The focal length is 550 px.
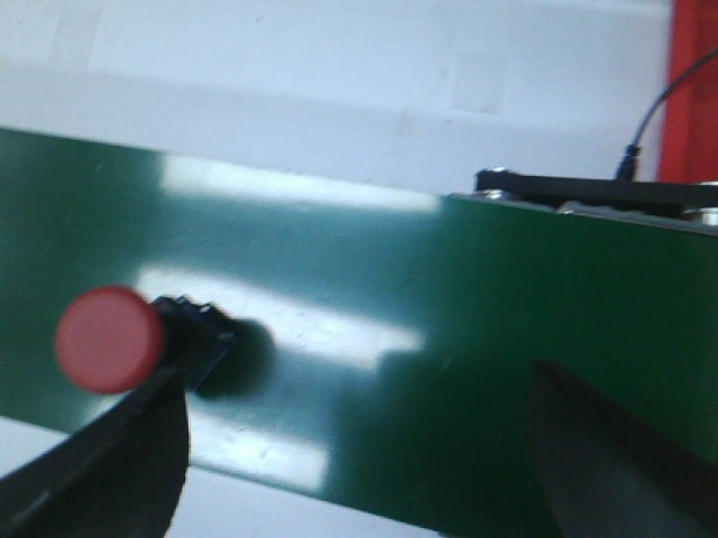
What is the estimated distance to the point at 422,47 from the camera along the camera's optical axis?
35.5cm

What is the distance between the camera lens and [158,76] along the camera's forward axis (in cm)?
37.2

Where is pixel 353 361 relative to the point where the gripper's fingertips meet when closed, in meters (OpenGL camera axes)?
(-0.004, -0.016, -0.131)

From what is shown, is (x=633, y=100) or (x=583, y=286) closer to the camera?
(x=583, y=286)

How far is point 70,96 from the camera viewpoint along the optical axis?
0.376 m

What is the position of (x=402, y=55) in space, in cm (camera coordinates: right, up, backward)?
(3.0, 12.8, -35.5)

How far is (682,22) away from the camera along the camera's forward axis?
306mm

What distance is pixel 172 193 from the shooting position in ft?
0.897

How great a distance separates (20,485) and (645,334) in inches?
9.20

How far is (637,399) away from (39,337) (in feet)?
0.889

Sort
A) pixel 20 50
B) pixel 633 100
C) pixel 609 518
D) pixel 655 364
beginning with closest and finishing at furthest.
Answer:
pixel 609 518 → pixel 655 364 → pixel 633 100 → pixel 20 50

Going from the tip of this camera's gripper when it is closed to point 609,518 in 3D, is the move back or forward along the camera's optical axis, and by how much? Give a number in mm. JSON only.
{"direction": "back", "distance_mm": 33}

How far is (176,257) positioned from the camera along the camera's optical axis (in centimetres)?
26.6

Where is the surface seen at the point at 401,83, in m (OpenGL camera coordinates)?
(0.029, 0.109, -0.351)

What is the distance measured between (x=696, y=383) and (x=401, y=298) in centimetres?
12.6

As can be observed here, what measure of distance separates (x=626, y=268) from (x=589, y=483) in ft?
0.574

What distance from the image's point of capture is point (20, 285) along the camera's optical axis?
273 millimetres

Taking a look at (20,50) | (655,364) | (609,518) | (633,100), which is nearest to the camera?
(609,518)

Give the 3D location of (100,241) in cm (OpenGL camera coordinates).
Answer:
(-12.5, 0.7, -27.2)

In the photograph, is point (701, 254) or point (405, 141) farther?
point (405, 141)

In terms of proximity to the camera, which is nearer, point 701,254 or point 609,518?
point 609,518

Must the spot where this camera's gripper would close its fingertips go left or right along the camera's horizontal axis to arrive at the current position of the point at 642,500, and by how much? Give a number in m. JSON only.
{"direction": "right", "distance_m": 0.035}

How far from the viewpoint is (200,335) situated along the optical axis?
21.7cm

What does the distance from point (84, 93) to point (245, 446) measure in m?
0.269

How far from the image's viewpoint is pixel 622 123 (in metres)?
0.327

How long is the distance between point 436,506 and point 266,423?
8.1cm

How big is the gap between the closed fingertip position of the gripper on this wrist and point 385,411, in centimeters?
13.1
